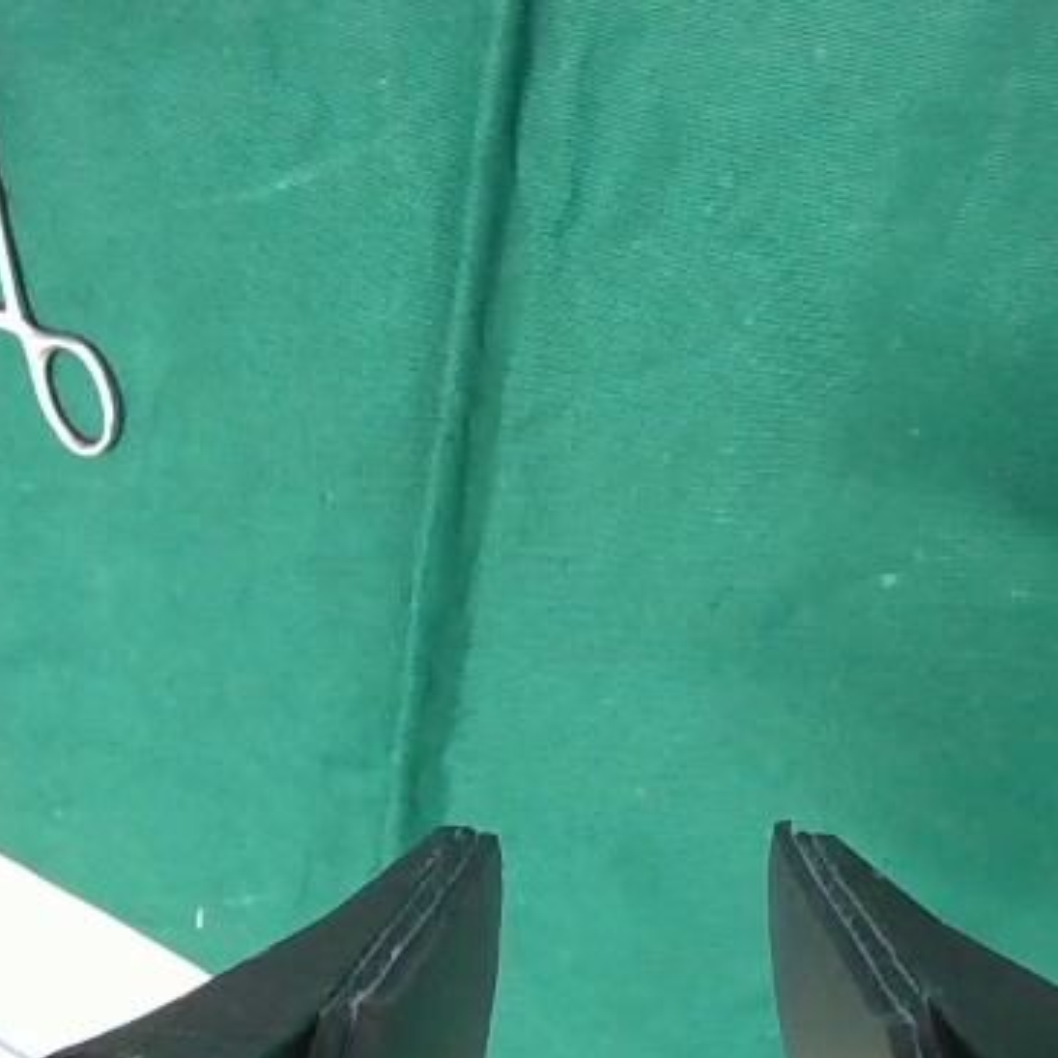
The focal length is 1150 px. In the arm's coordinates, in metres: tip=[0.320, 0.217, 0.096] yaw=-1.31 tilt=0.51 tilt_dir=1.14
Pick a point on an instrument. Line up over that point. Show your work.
Instrument: pixel (13, 320)
Where the gripper would land: (799, 571)
Error right in the image ≈ -0.190 m
Error up in the image ≈ 0.029 m
Image right, in the arm's axes = (cos(yaw), sin(yaw)) = (cos(-1.31), sin(-1.31)) = (0.258, -0.966)
Image up, in the arm's axes = (-sin(yaw), cos(yaw)) = (0.966, 0.258)
Move = error right × image right + error up × image up = -0.190 × (0.258, -0.966) + 0.029 × (0.966, 0.258) = (-0.021, 0.191) m
Goal = tip + move = (0.320, 0.217) + (-0.021, 0.191) = (0.299, 0.408) m
Length of the move = √((-0.021)² + 0.191²) = 0.192 m
Already lined up (within 0.02 m)? 0.192 ≥ 0.02, so no
